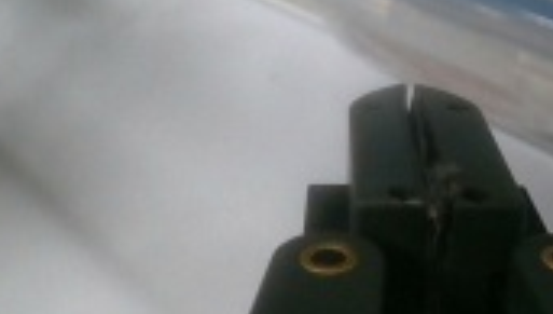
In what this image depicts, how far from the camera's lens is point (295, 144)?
0.18m

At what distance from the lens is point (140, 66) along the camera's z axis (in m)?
0.22

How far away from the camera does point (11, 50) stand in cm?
24.9

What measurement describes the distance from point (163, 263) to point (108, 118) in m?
0.06

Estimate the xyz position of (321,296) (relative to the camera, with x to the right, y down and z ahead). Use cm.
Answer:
(0.5, 1.3, 6.8)

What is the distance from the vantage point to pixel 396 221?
3.08 inches

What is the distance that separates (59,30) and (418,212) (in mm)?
195

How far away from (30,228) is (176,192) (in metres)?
0.05

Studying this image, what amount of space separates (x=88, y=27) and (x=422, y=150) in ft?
0.57

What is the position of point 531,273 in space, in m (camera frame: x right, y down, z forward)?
(0.026, 0.012, 0.070)

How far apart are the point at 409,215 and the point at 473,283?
1.1cm

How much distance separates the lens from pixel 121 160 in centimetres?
20.2

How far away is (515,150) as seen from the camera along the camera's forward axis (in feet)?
0.51

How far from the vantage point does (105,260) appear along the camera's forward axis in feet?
0.61

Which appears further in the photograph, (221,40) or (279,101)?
(221,40)

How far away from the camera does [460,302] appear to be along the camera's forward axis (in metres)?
0.08

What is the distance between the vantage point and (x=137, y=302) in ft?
0.58

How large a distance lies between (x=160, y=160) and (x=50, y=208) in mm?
35

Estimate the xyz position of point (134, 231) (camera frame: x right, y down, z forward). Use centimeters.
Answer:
(-3.6, 1.9, 18.7)
